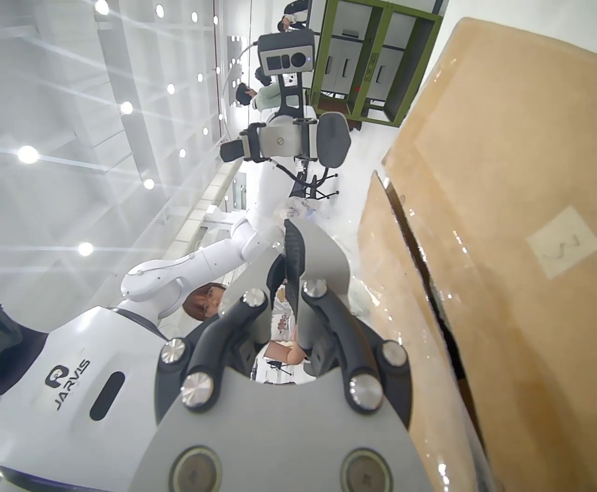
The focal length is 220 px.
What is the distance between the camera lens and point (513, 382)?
0.076m

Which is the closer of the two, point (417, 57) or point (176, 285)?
point (176, 285)

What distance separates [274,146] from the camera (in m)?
0.289

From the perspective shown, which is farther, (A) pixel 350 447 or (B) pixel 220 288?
(B) pixel 220 288

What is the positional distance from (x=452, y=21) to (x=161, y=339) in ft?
2.589

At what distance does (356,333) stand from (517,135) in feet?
0.365

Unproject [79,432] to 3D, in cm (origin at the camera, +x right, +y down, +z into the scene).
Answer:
(-28.9, 27.1, 28.0)

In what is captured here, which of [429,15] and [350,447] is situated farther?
[429,15]

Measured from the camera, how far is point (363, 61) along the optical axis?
4.608 feet

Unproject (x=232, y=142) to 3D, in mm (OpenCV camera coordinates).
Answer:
(-63, -109, 251)

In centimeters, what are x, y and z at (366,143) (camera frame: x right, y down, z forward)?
(85.0, -102.8, 234.7)

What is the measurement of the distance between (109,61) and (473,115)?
483.9 cm

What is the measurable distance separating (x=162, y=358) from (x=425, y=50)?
6.007 ft

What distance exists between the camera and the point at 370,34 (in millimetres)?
1283

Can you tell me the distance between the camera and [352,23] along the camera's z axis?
1323 mm

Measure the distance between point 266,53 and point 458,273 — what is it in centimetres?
29.0

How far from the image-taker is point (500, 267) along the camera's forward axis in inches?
3.53

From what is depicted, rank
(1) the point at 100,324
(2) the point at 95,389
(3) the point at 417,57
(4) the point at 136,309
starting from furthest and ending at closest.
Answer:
(3) the point at 417,57, (4) the point at 136,309, (1) the point at 100,324, (2) the point at 95,389

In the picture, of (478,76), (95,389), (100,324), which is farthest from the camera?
(100,324)

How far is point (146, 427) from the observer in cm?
32.7

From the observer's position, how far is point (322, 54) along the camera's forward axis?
55.09 inches

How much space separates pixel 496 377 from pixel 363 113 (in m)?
1.979

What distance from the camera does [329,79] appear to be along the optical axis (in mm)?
1631
